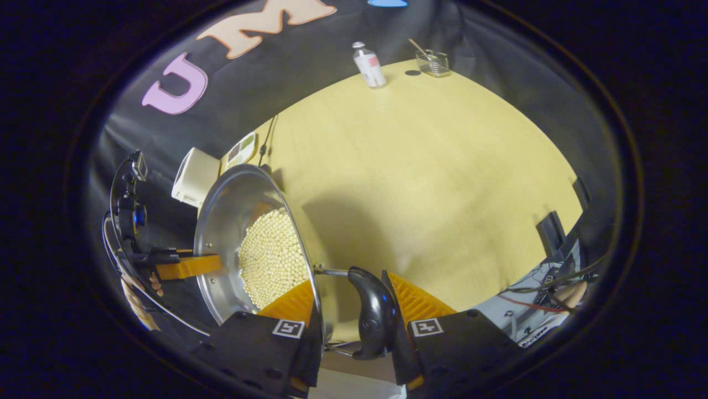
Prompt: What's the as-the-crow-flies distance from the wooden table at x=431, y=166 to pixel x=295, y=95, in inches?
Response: 22.3 in.

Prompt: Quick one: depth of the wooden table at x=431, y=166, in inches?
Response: 11.3 in.

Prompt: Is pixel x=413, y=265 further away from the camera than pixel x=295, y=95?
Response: No.

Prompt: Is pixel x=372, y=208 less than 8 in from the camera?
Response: No.

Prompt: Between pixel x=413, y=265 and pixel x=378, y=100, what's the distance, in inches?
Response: 17.7 in.

